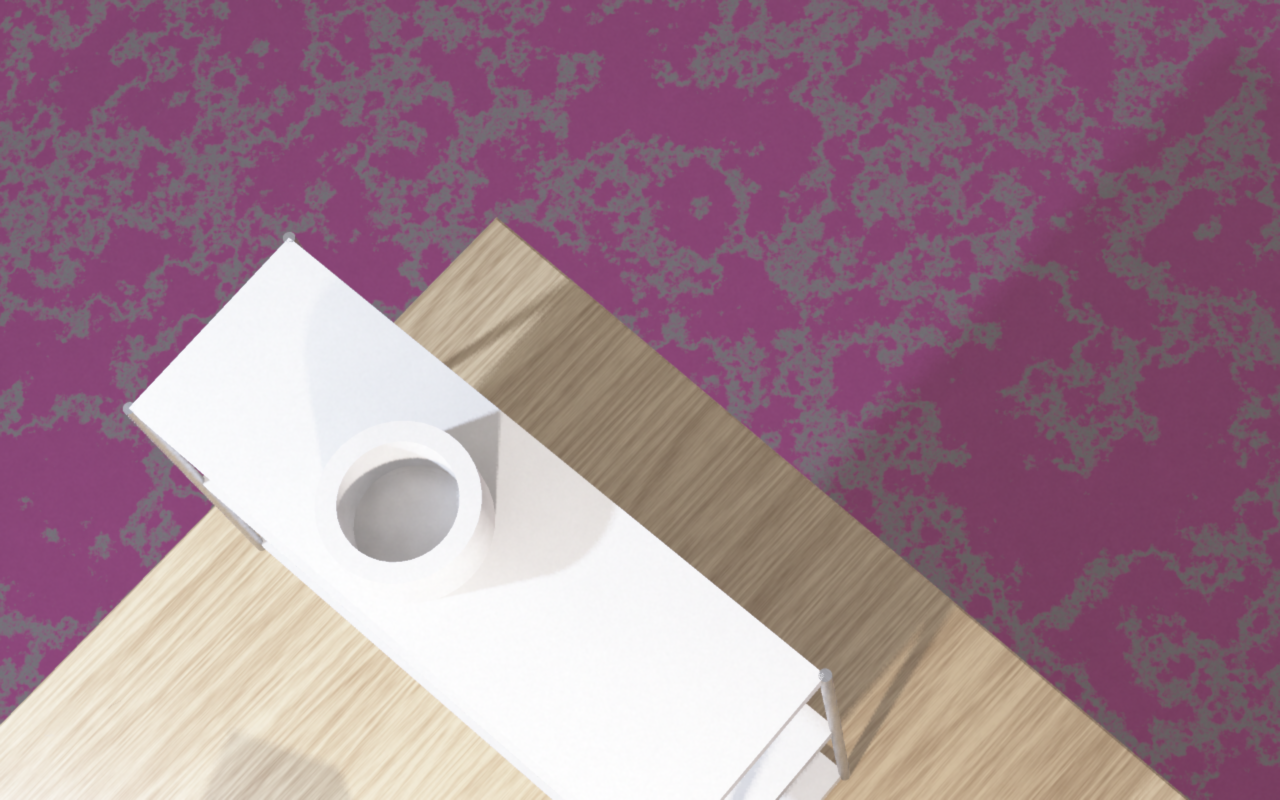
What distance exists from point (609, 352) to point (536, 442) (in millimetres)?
374

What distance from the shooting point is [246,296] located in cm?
158.4

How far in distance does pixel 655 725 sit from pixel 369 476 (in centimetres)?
23.7

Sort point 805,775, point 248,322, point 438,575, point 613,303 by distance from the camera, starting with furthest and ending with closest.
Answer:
1. point 613,303
2. point 805,775
3. point 248,322
4. point 438,575

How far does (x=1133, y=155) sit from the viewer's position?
2909 millimetres

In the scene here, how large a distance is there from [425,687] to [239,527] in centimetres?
18.2

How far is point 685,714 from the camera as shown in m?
1.462

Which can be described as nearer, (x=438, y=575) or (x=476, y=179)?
(x=438, y=575)

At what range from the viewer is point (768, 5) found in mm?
3028

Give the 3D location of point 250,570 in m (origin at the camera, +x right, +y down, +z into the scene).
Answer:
(-0.297, 0.130, 1.871)

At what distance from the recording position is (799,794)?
1.755 meters

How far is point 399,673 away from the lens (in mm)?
1831

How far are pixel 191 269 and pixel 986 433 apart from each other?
985 millimetres

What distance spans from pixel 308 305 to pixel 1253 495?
1.497 metres

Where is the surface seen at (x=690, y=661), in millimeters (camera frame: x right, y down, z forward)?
(30, 157, 1472)

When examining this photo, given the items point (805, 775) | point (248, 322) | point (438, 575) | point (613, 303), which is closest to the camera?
point (438, 575)

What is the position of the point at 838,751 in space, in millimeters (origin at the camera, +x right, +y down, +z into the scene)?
(135, 239, 1664)

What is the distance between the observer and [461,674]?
148.6 cm

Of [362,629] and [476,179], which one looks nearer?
[362,629]

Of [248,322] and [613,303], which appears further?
[613,303]

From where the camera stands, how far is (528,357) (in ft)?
6.240

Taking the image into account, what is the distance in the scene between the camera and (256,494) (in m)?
1.539
